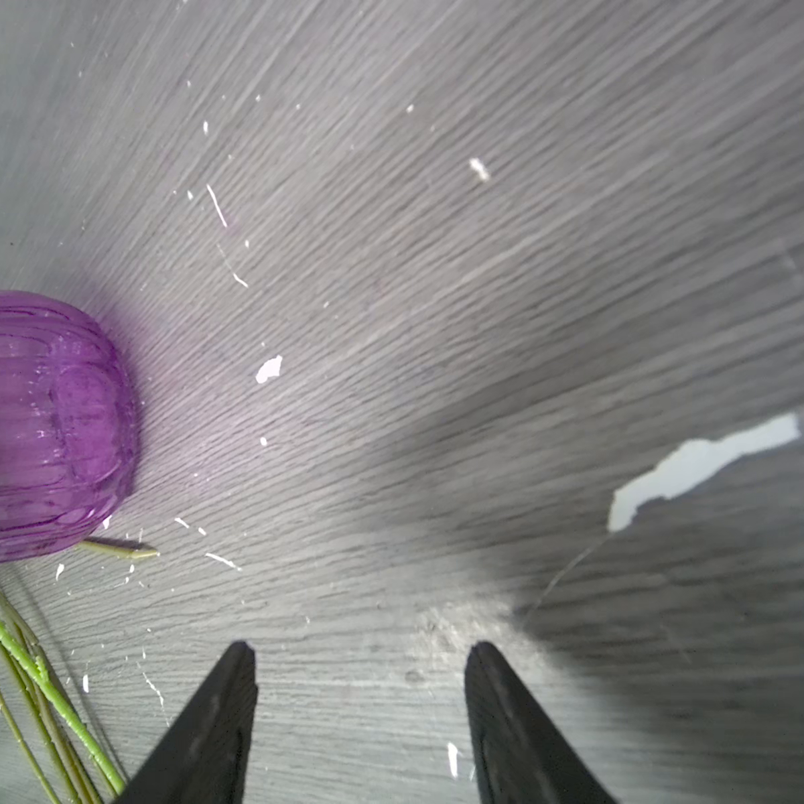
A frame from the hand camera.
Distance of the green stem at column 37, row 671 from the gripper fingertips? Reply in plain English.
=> My estimate: 10.5 inches.
